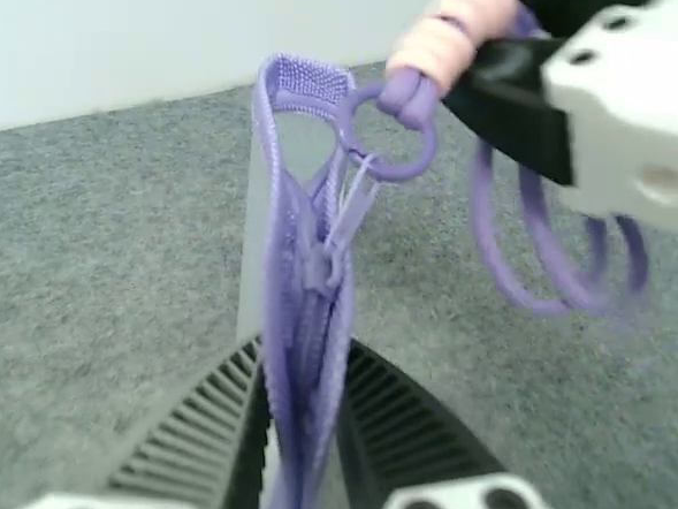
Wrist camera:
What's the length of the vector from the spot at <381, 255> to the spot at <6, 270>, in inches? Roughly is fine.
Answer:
10 inches
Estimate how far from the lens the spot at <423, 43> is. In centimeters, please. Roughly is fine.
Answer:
13 centimeters
